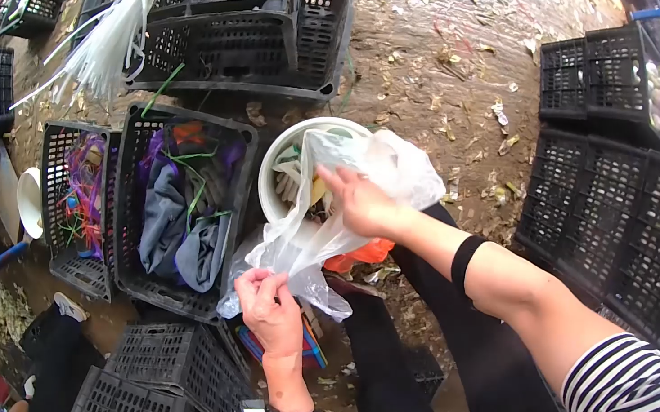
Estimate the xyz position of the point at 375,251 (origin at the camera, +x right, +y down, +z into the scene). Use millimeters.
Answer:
(96, 95, 574)

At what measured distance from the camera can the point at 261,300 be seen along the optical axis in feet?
1.096

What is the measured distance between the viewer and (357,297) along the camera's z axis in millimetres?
826

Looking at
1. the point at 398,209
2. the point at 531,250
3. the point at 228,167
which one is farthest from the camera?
the point at 531,250

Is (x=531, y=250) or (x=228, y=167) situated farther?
(x=531, y=250)

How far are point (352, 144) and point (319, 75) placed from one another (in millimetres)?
323

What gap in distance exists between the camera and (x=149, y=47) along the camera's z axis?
14.36 inches

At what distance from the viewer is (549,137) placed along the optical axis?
2.249 ft

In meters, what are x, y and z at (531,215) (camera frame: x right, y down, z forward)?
(0.698, 0.029, 0.779)

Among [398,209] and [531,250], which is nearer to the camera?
[398,209]

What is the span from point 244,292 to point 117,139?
447mm

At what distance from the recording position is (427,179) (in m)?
0.387

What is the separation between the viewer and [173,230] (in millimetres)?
540

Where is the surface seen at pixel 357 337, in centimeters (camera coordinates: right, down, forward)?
(7.1, 35.6, 69.0)

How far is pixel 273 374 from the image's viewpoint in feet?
1.034

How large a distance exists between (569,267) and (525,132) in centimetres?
46.5

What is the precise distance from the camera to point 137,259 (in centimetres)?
58.7

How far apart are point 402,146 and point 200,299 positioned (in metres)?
0.573

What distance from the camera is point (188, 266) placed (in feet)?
1.623

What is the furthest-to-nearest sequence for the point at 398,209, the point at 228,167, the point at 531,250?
the point at 531,250 > the point at 228,167 > the point at 398,209

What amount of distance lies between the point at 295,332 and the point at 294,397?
0.093m

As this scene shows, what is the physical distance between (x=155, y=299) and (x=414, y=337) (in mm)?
1042
